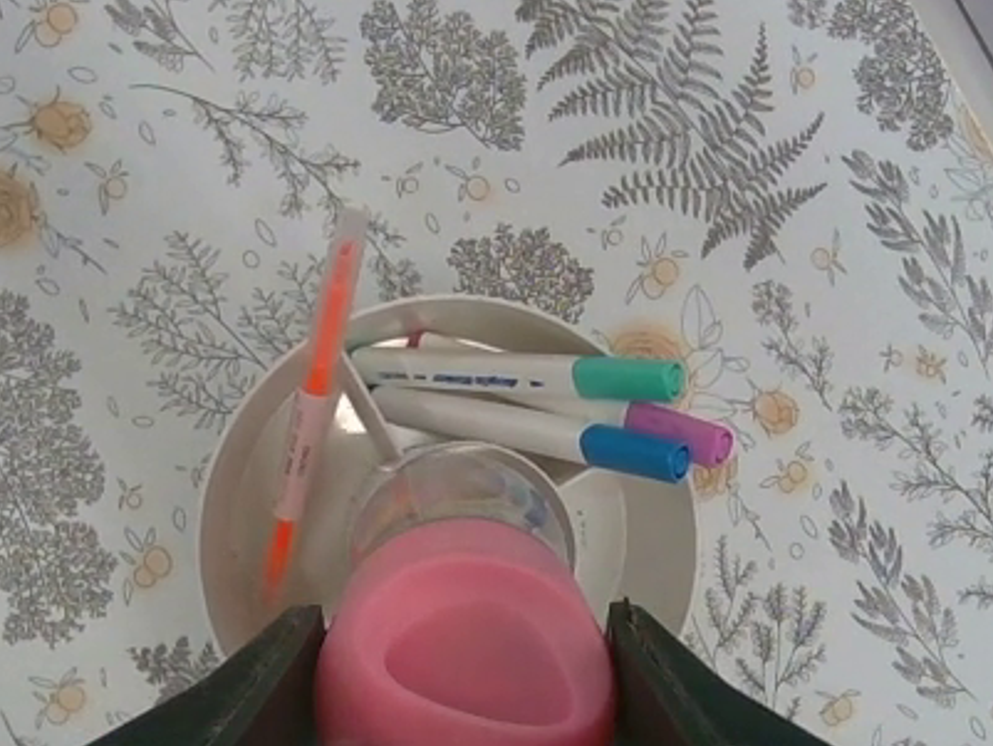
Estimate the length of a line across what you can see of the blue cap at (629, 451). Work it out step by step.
Real size ≈ 3.2 cm
Edge pixels: (579, 441), (688, 464)
Size in pixels = √((688 - 579)² + (464 - 441)²) = 111 px
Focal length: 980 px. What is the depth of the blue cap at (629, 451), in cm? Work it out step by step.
Distance = focal length × real size / size in pixels = 980 × 3.2 / 111 = 28.3 cm
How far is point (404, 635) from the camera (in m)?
0.126
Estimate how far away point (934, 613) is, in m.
0.408
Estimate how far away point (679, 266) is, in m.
0.388
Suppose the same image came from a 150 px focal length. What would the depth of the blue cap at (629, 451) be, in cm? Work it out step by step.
Distance = focal length × real size / size in pixels = 150 × 3.2 / 111 = 4.3 cm
